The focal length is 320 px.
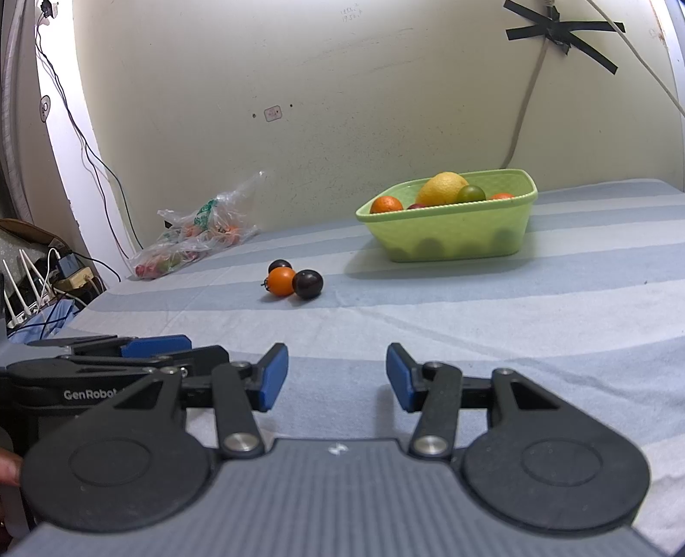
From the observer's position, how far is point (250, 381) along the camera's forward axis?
0.313ft

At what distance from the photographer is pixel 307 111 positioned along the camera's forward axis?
1.601 ft

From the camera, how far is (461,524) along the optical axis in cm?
3.6

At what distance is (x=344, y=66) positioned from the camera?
0.432 metres

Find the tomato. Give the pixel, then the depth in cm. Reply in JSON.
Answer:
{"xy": [281, 281], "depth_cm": 30.4}

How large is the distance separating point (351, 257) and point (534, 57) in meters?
0.415

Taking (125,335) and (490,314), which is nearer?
(490,314)

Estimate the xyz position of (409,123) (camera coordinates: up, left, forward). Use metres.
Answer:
(0.240, -0.105, 0.451)

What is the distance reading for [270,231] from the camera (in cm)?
62.6

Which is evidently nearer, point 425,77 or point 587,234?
point 587,234

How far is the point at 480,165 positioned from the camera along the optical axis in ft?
1.469

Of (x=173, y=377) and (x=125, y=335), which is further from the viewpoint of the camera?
(x=125, y=335)

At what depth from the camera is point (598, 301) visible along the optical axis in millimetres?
163

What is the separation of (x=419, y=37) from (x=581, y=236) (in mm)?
366

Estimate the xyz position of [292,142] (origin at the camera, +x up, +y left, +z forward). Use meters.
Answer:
(0.238, 0.087, 0.522)

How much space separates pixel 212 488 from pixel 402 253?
27.3cm

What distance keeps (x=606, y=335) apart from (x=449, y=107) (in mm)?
406

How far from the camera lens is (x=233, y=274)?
42.1 cm
